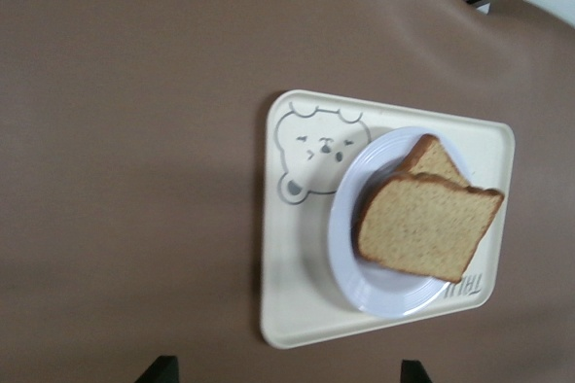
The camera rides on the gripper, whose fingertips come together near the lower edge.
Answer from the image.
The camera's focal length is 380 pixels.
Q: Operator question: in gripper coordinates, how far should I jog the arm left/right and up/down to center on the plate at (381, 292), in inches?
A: right: 3.6, down: 1.1
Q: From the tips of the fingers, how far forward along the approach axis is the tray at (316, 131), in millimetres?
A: 242
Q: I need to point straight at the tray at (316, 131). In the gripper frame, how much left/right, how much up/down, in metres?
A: right: 0.012, up: 0.152
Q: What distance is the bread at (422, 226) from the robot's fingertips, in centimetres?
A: 27.8
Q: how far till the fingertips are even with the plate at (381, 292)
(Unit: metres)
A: 0.288
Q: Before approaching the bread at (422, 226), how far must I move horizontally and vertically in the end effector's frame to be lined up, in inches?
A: right: 4.9, up: 2.1
